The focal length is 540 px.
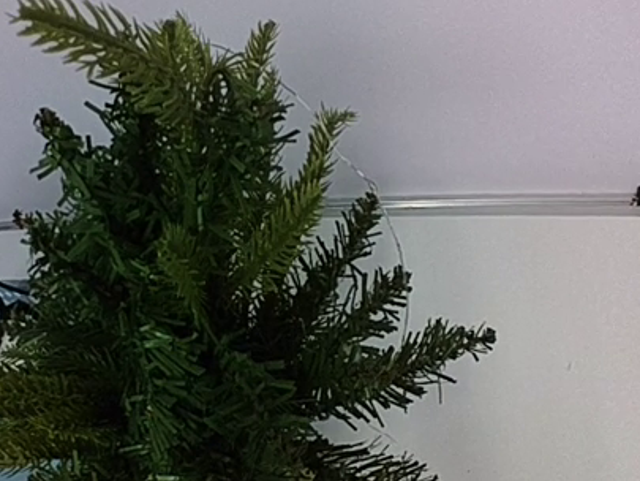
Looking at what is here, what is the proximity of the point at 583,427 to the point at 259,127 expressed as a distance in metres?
0.428

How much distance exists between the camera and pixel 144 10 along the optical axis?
51.9 cm

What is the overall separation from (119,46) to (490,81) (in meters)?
0.514

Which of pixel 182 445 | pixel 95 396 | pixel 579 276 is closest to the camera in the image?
pixel 182 445

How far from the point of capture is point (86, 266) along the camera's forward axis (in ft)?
0.618

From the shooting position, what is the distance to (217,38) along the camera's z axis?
21.30 inches

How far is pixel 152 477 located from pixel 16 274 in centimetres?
63.9

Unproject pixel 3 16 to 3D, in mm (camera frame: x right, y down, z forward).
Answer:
(-357, -271, 522)

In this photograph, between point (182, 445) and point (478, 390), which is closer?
point (182, 445)

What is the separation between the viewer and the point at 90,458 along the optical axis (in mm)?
169

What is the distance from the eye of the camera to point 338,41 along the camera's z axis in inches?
21.07

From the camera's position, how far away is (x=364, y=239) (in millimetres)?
267

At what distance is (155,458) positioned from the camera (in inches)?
6.96

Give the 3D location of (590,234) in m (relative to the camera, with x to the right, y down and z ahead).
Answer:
(0.316, -0.011, 0.584)

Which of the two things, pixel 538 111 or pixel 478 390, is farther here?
pixel 538 111

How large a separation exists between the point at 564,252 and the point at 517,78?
19.5cm

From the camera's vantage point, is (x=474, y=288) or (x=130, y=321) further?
(x=474, y=288)

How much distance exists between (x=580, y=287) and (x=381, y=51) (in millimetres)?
320

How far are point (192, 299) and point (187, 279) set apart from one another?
1.3 cm

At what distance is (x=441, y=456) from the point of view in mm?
444

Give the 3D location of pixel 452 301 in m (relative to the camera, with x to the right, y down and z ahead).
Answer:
(0.138, 0.061, 0.552)

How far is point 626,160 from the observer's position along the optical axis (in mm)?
596

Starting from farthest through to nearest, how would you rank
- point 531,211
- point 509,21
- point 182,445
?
point 531,211 → point 509,21 → point 182,445
